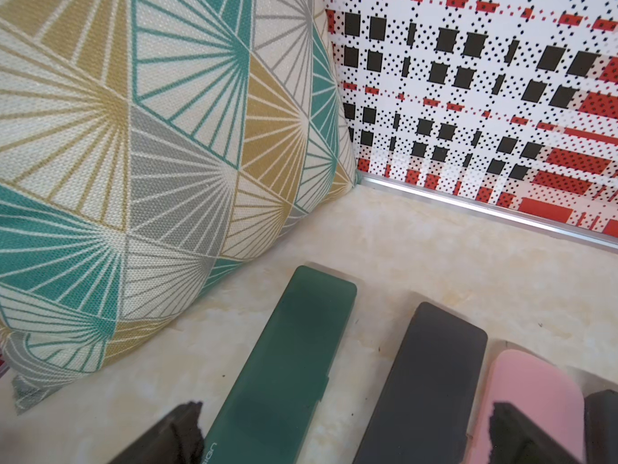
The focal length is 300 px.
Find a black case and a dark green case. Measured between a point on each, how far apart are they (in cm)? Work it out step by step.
Black case: at (419, 414), depth ≈ 24.0 cm
Dark green case: at (279, 392), depth ≈ 24.7 cm
Gap in the image plane ≈ 11.3 cm
Depth gap = 24.7 − 24.0 = 0.7 cm
Distance = √(gap in the image plane² + depth gap²) = √(11.3² + 0.7²) = 11.3 cm
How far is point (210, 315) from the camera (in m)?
0.308
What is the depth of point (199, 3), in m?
0.171
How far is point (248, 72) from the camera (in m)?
0.205
